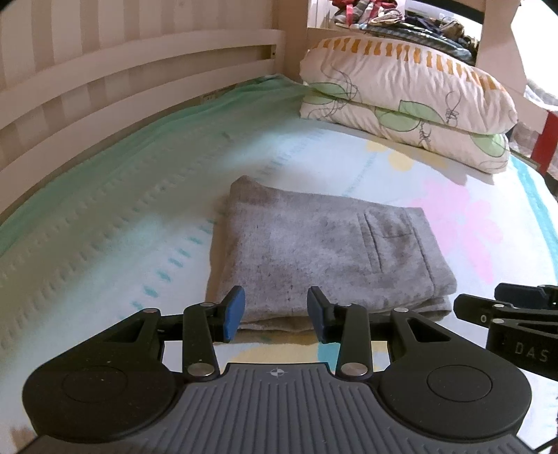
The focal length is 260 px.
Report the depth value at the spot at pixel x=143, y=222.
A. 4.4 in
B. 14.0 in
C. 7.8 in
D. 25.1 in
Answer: B.
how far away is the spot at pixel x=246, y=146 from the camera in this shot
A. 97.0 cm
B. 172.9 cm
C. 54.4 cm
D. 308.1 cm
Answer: C.
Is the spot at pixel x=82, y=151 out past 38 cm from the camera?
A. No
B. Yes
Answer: B.
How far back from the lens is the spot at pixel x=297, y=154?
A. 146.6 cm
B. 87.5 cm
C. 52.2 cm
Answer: C.
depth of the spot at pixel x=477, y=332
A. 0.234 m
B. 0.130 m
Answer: A.
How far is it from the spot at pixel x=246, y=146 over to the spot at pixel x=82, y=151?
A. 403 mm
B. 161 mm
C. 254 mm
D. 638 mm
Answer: A.
